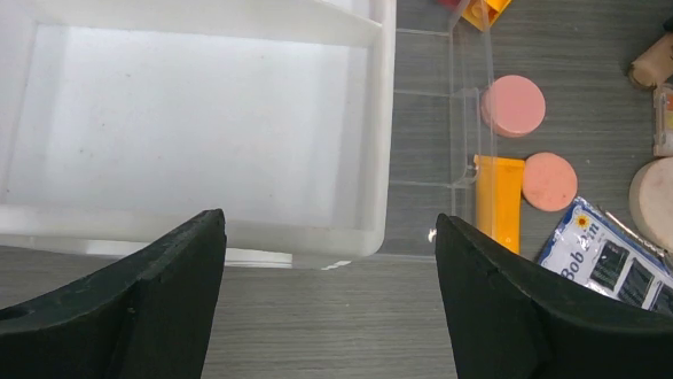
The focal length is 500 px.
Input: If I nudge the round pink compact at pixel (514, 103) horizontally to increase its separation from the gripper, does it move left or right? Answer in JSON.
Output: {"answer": "right"}
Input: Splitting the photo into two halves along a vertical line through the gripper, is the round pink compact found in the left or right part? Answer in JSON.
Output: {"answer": "right"}
